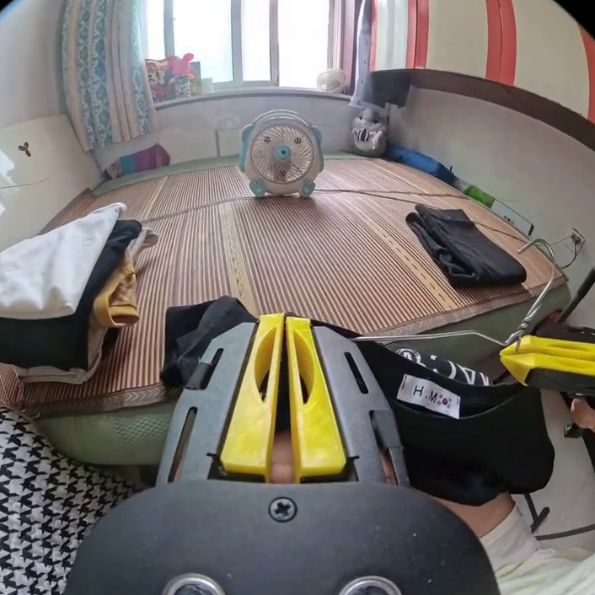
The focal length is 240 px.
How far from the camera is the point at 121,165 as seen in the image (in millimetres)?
1461

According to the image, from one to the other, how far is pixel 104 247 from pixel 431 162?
2075 millimetres

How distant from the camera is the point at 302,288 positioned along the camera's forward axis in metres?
0.554

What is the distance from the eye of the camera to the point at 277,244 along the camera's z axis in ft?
2.248

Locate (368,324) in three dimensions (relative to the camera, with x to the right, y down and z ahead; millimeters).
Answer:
(150, 55, 485)

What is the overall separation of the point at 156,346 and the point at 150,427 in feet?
0.532

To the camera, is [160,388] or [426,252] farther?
[426,252]

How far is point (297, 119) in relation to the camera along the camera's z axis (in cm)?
83.6

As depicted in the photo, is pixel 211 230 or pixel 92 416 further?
pixel 211 230

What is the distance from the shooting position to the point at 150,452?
31.9cm

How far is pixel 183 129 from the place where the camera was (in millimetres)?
1509

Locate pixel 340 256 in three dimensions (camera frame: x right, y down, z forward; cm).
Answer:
(11.9, -11.6, 65.9)

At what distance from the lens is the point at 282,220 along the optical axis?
804 millimetres

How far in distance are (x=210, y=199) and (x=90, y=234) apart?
65.9cm

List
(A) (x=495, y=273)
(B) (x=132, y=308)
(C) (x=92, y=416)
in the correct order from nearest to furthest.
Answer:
(C) (x=92, y=416) < (B) (x=132, y=308) < (A) (x=495, y=273)

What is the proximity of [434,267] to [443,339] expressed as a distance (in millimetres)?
262

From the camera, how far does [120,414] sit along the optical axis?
319mm

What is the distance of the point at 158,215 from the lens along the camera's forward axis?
0.882 m

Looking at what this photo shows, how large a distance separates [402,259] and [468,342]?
298 millimetres

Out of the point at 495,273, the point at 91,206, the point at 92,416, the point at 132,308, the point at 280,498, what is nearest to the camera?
the point at 280,498

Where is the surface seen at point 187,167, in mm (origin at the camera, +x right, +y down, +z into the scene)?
(-803, -1000, 1536)

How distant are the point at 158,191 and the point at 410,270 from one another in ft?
4.320

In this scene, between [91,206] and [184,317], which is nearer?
[184,317]
